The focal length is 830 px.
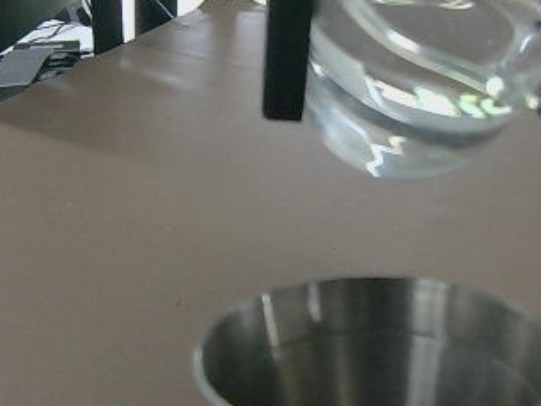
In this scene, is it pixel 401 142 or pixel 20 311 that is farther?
pixel 20 311

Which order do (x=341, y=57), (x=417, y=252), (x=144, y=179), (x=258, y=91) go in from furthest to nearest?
(x=258, y=91) → (x=144, y=179) → (x=417, y=252) → (x=341, y=57)

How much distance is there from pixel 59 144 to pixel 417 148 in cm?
71.8

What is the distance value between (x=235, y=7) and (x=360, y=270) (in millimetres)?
753

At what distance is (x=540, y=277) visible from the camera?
0.674 meters

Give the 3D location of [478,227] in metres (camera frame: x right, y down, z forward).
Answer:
(0.188, 0.022, 0.739)

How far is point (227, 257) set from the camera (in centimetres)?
67.0

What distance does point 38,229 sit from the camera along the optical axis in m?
0.690

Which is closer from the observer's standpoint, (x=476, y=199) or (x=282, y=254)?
(x=282, y=254)

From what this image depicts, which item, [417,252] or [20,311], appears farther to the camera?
[417,252]

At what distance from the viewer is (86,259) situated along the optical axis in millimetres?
655

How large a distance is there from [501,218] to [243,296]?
273 millimetres

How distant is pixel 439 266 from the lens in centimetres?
67.8

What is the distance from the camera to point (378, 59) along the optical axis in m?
0.147

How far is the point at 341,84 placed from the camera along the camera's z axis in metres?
0.155

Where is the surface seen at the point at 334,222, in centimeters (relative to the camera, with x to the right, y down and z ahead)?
(5.7, 1.7, 73.3)

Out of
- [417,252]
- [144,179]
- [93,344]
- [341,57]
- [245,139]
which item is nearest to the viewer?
[341,57]

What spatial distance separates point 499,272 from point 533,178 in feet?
0.645

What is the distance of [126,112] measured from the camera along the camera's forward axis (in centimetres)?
91.8

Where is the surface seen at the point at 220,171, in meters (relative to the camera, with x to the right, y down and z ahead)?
(-0.048, -0.031, 0.806)

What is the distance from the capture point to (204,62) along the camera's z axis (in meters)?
1.076
